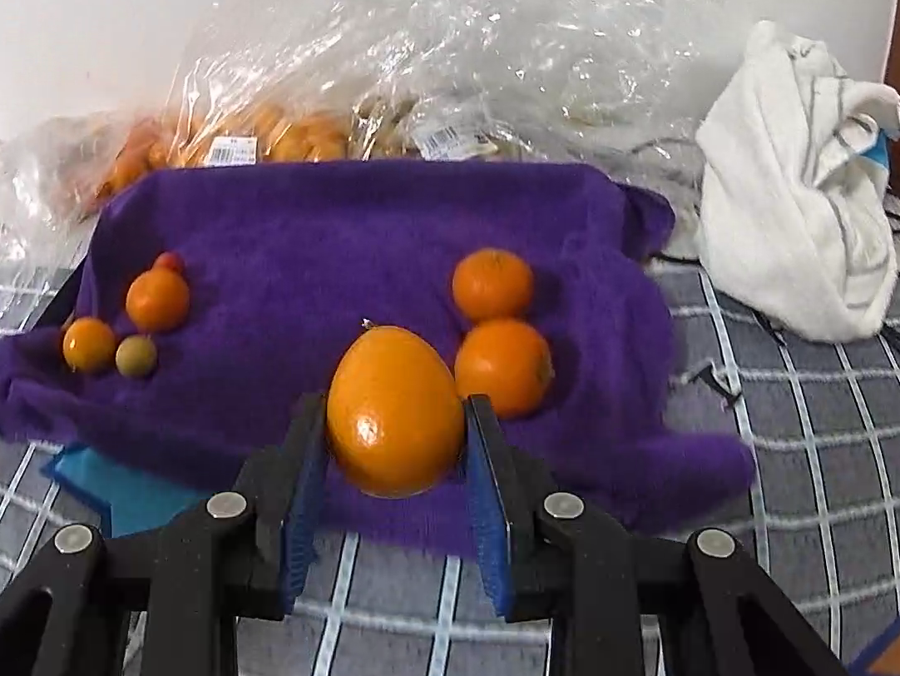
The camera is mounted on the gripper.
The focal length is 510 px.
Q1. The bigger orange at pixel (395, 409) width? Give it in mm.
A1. ~30 millimeters.

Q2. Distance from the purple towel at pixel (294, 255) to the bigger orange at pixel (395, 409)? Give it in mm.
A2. ~230 millimeters.

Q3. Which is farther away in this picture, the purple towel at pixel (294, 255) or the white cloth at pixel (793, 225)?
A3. The purple towel.

